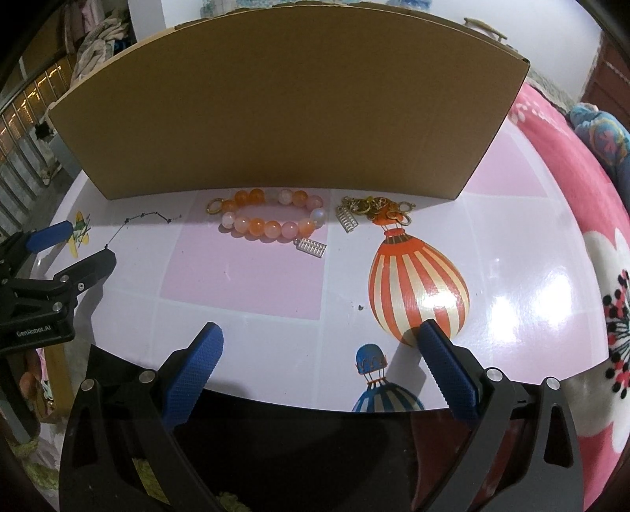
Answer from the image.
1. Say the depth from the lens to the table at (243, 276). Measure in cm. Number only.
13.2
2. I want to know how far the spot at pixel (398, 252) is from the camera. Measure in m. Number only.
0.139
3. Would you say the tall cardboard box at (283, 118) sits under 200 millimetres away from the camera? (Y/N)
Y.
